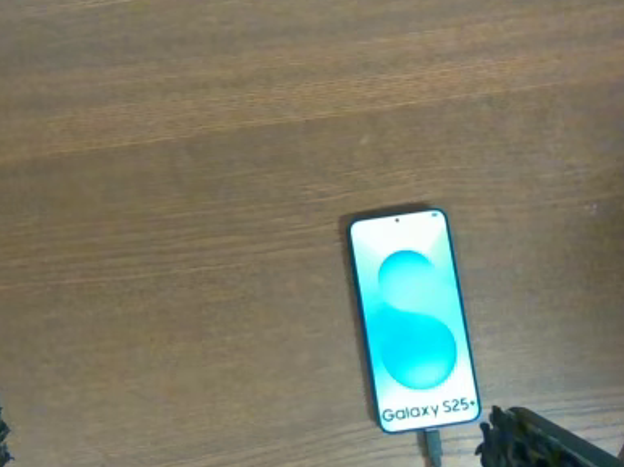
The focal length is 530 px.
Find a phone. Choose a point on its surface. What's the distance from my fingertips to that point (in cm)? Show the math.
Where the fingertips would meet: at (249, 430), depth ≈ 9.5 cm
Phone: at (403, 252), depth ≈ 39.4 cm
Forward = object depth - fingertip depth = 39.4 - 9.5 = 29.9 cm
Right of the fingertips ≈ 11.3 cm
Down from the fingertips ≈ -2.8 cm
Total distance = sqrt(forward^2 + right^2 + down^2) = sqrt(29.9^2 + 11.3^2 + (-2.8)^2) = 32.1 cm
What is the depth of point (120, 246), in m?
0.405
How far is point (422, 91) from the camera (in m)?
0.422
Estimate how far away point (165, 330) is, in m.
0.398
